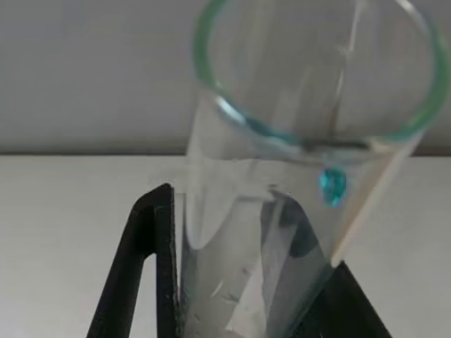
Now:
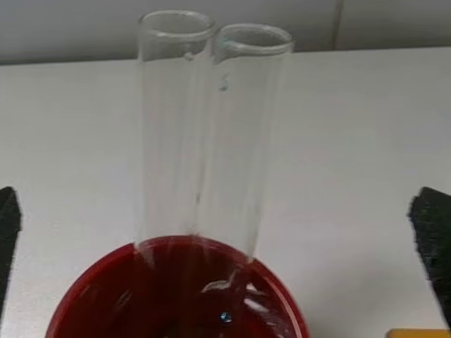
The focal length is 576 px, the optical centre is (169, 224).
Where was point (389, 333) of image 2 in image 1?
out of view
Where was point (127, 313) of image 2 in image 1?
out of view
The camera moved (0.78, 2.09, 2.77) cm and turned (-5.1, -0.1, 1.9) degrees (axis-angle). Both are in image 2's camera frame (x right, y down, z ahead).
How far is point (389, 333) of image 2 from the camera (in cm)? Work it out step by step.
Same point in image 1: out of view, so can't triangulate
Depth: about 24.7 cm
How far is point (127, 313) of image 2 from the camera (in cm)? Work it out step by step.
Same point in image 1: out of view, so can't triangulate
Depth: about 20.9 cm
